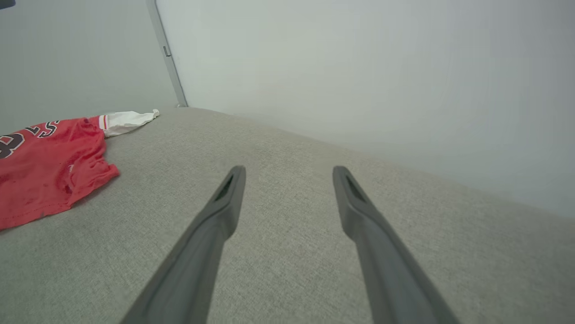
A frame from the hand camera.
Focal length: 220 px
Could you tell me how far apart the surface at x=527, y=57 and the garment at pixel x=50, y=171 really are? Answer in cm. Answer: Around 72.0 cm
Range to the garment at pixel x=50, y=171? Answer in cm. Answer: Around 29.9 cm
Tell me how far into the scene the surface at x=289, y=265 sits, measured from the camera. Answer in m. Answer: Around 0.192 m
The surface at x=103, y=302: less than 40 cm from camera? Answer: Yes
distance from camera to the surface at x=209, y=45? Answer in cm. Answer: Around 68.6 cm
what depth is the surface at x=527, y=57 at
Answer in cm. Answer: Around 30.2 cm
